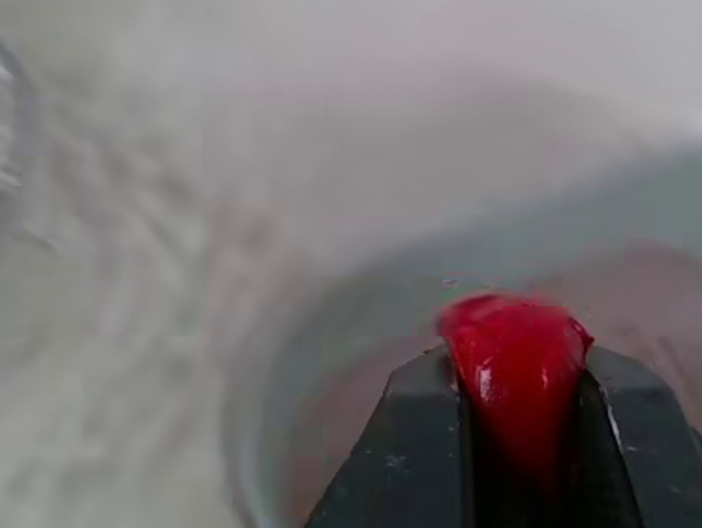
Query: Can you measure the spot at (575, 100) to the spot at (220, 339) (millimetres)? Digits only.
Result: 142
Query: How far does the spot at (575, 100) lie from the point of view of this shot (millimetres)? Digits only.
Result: 251
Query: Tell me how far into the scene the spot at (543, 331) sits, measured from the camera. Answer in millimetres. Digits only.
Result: 77
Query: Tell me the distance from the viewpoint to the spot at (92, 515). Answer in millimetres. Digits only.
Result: 200
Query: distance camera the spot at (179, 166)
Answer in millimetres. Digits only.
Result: 241
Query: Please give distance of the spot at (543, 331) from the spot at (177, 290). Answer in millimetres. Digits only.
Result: 164
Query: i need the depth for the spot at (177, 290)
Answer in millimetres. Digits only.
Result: 225
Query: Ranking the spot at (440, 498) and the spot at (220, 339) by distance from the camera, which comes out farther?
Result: spot at (220, 339)
